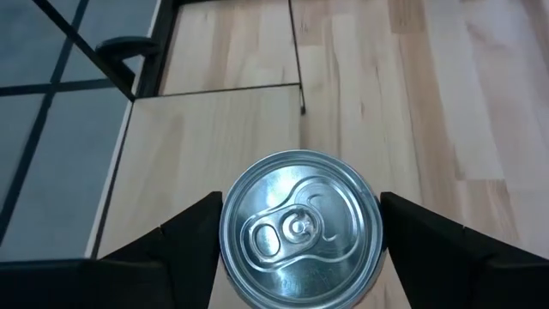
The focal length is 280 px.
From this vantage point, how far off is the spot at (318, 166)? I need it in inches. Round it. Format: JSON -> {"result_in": 4}
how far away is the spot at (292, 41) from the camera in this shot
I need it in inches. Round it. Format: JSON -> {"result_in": 15}
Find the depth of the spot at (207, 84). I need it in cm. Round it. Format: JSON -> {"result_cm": 38}
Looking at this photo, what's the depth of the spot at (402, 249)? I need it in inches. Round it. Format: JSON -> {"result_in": 4}
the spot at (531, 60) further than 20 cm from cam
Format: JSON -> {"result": true}
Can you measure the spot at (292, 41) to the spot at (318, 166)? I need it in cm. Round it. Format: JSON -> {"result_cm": 33}
